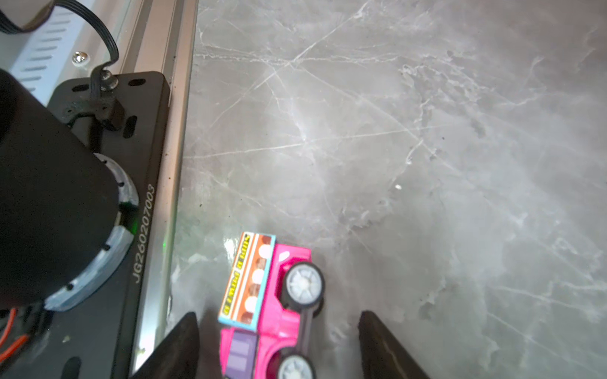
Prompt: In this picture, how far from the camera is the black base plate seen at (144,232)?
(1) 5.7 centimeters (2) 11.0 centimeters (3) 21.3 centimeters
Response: (2)

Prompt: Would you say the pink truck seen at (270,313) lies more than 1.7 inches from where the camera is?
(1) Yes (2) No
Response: (1)

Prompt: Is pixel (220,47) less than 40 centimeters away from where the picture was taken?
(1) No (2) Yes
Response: (2)

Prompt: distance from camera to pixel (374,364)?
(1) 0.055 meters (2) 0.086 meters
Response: (2)

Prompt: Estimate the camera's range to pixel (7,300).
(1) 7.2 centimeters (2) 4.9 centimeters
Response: (1)

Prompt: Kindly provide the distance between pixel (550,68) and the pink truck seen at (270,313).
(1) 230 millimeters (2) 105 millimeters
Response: (1)

